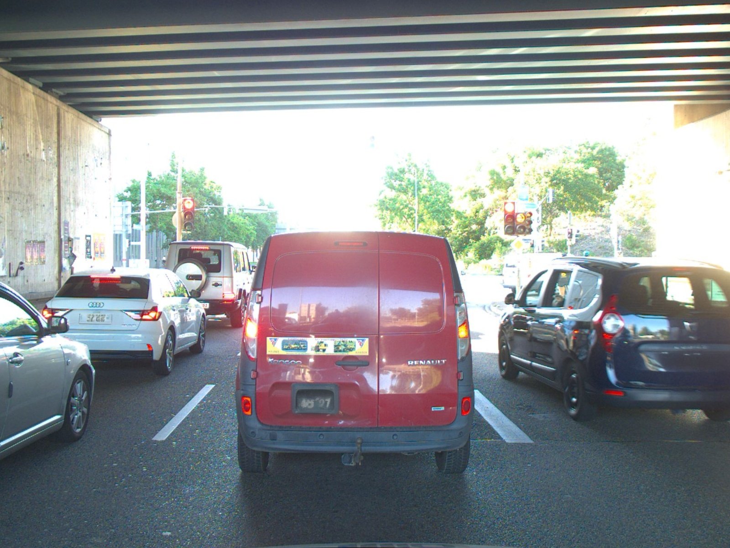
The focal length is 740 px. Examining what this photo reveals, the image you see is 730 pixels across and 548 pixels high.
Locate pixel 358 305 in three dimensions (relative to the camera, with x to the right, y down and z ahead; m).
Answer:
(-0.04, 0.21, 5.05)

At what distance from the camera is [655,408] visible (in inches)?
262

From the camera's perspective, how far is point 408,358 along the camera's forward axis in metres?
5.08

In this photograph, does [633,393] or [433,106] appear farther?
[433,106]

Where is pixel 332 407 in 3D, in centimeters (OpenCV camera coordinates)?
(-22, 87, 501)

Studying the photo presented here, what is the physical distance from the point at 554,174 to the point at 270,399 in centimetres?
6777

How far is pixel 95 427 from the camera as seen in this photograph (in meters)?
6.92

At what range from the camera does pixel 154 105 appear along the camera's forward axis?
18413 millimetres

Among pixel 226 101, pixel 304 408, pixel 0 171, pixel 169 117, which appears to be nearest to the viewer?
pixel 304 408

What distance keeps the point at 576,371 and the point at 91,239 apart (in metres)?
14.0

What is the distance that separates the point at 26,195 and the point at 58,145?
2.15m

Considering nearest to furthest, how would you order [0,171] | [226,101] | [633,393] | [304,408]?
1. [304,408]
2. [633,393]
3. [0,171]
4. [226,101]

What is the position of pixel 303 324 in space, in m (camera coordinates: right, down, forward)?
(-0.42, 0.33, 5.07)

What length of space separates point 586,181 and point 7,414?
69.1 metres

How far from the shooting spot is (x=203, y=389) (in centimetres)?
903

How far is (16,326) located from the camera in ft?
19.4

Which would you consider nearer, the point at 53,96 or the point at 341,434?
the point at 341,434

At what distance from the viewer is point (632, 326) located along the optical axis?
22.1ft

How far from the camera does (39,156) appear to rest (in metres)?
15.1

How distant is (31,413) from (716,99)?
683 inches

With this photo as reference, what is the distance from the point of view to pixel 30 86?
48.3ft

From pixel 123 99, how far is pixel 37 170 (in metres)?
3.34

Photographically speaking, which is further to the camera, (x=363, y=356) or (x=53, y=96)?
(x=53, y=96)
